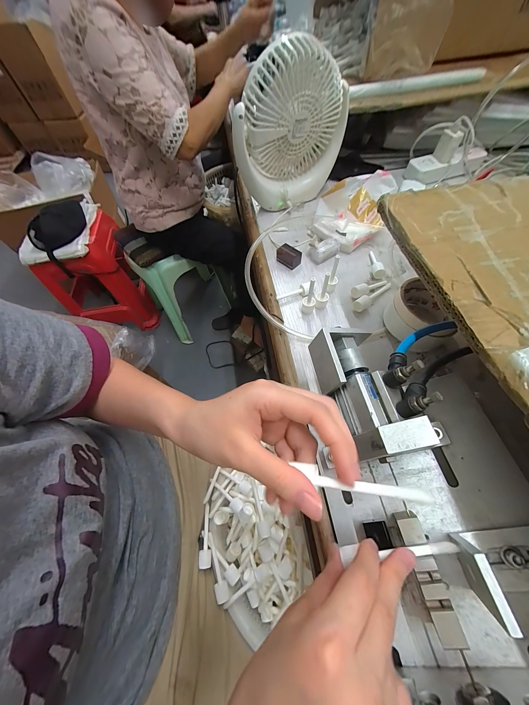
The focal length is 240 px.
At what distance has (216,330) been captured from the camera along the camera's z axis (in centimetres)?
123.2

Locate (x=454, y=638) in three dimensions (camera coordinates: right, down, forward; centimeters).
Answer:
(12.1, 18.2, 15.4)

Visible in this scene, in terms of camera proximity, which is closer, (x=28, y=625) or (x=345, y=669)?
(x=345, y=669)

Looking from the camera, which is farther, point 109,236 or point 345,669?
point 109,236

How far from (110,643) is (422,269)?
18.17 inches

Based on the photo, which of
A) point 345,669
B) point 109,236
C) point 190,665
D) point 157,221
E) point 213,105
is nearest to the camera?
point 345,669

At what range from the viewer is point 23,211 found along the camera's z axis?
1.055 m

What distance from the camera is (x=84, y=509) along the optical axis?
0.646 ft

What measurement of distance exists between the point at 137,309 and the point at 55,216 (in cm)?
43.8

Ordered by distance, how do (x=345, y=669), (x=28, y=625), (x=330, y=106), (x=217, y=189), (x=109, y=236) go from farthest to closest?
(x=109, y=236), (x=217, y=189), (x=330, y=106), (x=28, y=625), (x=345, y=669)

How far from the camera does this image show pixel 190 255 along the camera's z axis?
2.730 ft

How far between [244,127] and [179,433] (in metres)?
0.460

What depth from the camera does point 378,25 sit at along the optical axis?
42.6cm

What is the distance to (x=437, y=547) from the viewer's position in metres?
0.174

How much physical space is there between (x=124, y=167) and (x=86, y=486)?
2.638 feet

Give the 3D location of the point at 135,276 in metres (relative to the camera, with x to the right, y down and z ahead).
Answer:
(-0.734, -0.430, 1.367)

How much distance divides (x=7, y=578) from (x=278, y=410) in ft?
0.681

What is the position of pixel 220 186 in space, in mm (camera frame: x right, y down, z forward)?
(-154, -579, 841)

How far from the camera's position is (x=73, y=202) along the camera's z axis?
39.93 inches

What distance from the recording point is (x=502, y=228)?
9.02 inches

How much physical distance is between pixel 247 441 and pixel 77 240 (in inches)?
43.63

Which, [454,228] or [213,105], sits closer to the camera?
[454,228]

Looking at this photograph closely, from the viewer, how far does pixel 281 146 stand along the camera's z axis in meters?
0.413
